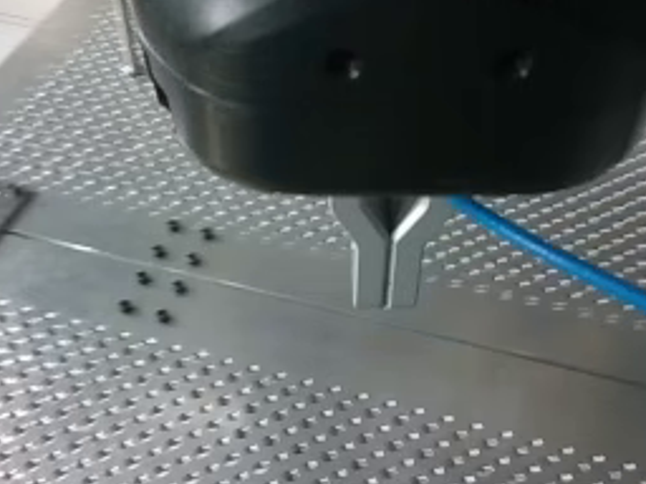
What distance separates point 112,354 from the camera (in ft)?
1.810

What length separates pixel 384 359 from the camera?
556 millimetres

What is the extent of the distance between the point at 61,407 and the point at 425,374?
252 millimetres

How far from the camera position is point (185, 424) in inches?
20.25

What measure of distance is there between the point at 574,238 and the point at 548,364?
13.5 centimetres

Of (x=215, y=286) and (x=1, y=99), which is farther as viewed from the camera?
(x=1, y=99)

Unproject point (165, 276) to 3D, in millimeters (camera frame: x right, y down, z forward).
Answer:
(-124, 27, 603)

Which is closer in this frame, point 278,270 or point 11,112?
point 278,270

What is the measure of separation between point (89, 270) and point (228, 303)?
0.377 feet

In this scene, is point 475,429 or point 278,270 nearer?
point 475,429

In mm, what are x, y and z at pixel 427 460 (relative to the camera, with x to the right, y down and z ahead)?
(69, 143, 501)

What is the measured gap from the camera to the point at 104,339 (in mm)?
560

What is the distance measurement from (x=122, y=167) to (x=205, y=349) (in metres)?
0.217

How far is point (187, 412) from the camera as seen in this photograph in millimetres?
521

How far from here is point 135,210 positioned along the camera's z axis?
2.141 ft

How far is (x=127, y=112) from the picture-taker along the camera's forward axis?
2.434ft

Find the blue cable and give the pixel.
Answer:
(642, 306)

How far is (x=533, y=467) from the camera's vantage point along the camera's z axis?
1.642ft
